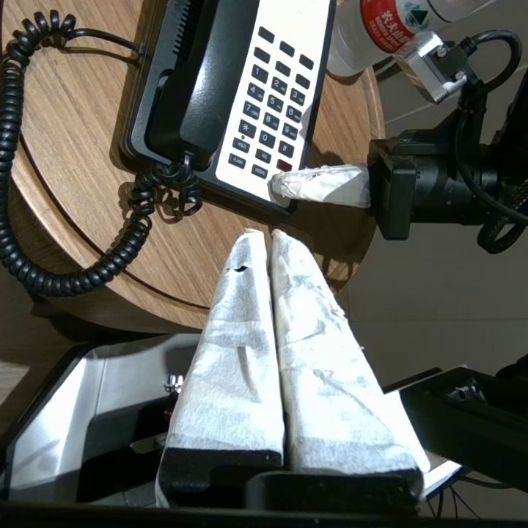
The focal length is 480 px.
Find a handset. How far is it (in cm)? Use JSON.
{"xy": [199, 90], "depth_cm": 32.1}
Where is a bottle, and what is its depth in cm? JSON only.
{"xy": [375, 23], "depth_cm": 42.2}
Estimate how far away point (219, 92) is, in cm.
33.1
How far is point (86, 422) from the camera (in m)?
0.708
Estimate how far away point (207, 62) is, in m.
0.322
